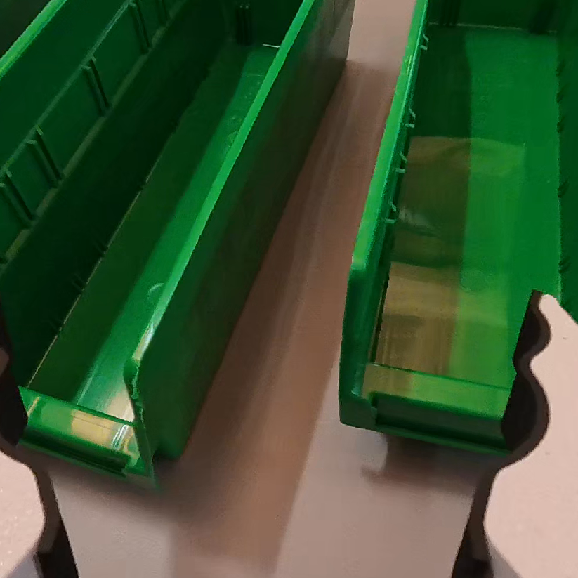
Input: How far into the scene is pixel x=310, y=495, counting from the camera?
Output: Its depth is about 218 millimeters.
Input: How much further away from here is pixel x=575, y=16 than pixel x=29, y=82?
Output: 115 millimeters more distance.
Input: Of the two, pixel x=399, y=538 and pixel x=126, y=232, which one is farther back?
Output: The more distant is pixel x=126, y=232.
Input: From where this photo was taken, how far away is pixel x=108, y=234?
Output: 285 millimeters.
